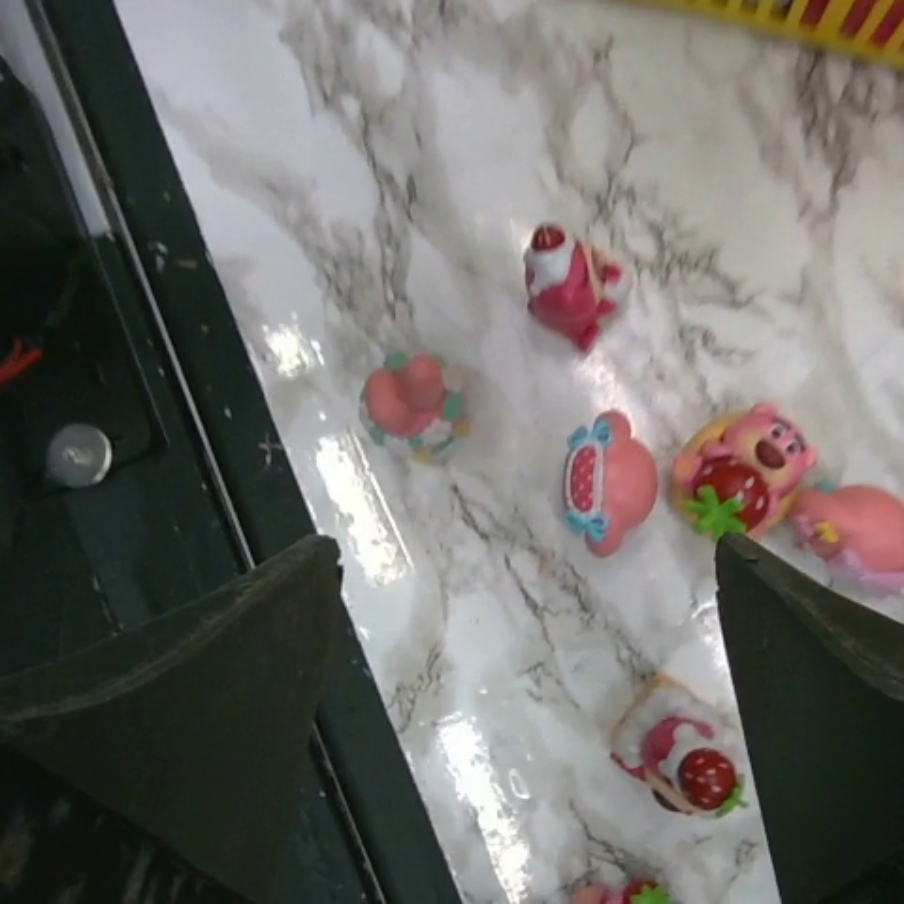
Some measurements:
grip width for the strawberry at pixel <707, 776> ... 21 mm
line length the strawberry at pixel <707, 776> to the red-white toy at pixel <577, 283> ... 192 mm
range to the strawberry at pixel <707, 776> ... 264 mm
